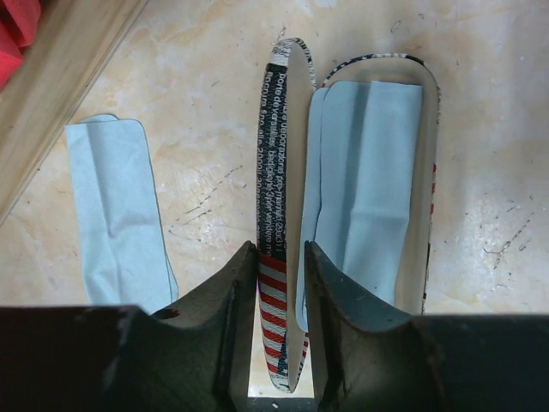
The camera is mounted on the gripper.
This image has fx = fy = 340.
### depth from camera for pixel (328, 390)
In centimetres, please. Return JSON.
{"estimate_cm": 7.0}

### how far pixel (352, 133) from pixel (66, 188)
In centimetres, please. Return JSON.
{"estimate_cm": 19.8}

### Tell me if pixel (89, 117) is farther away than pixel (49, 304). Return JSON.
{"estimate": false}

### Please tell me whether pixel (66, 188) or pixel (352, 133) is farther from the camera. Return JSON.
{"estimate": "pixel (66, 188)"}

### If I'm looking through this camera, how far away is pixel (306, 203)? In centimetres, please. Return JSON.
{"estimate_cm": 16.9}

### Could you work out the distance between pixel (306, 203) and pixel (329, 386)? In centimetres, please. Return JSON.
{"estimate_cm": 10.8}

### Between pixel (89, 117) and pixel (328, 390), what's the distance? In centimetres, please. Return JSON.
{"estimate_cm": 22.3}

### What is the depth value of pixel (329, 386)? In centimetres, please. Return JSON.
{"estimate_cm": 6.8}

